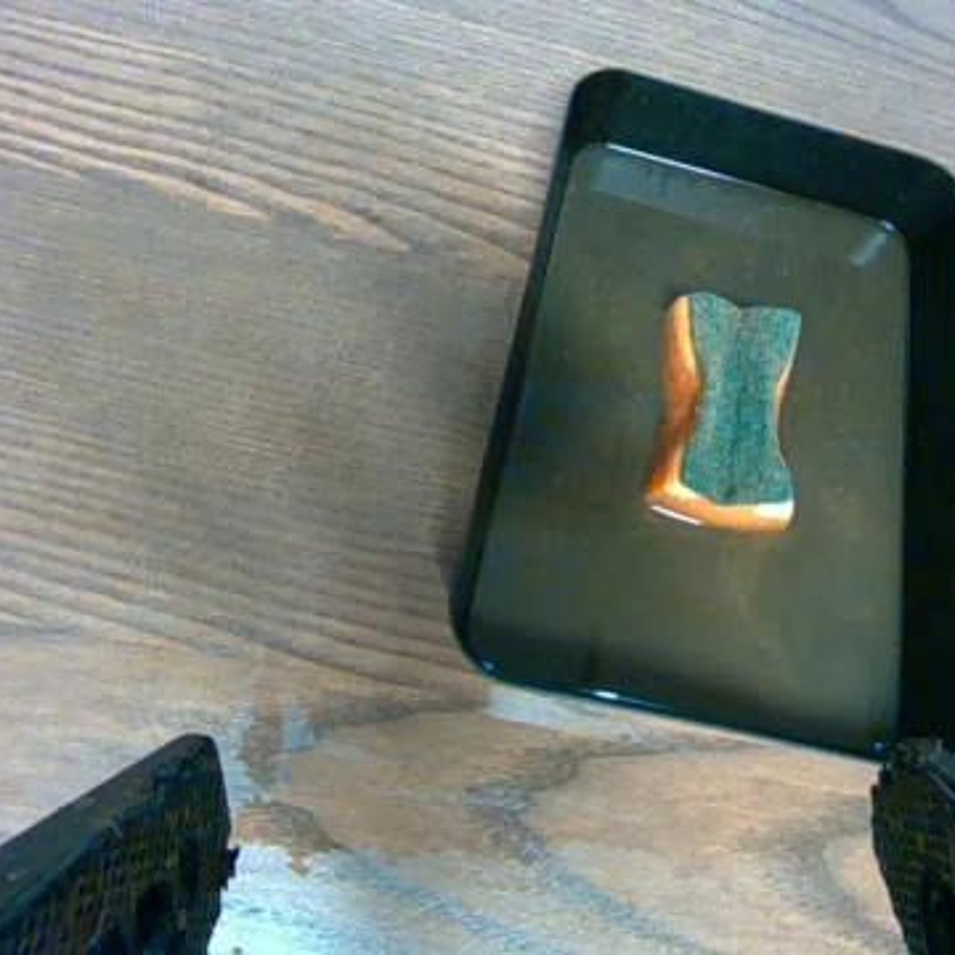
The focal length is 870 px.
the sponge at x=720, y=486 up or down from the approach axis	Down.
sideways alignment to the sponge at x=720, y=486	6.3 centimetres to the right.
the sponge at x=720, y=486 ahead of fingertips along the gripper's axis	21.9 centimetres.
